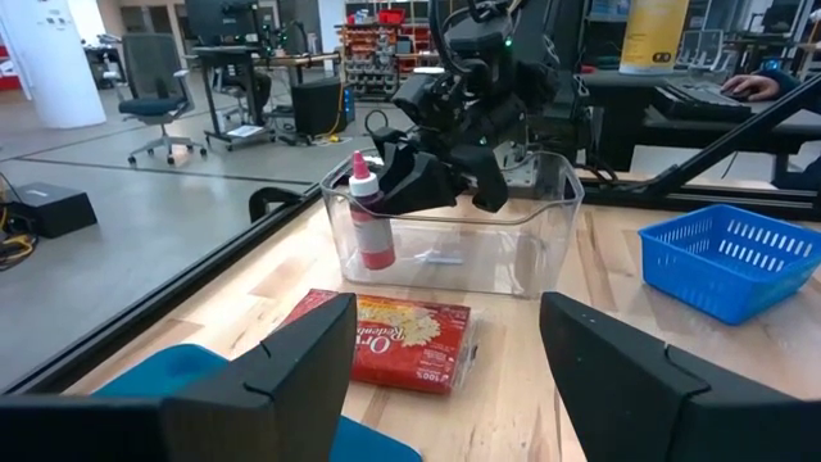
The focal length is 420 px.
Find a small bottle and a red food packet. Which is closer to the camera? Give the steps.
Small bottle: pixel (375, 235), depth ≈ 39.9 cm
Red food packet: pixel (414, 334), depth ≈ 33.4 cm
Comparison: 33.4 < 39.9
Closer: red food packet
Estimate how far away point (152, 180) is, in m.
3.464
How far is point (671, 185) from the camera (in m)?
0.594
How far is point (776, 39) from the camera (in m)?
4.261
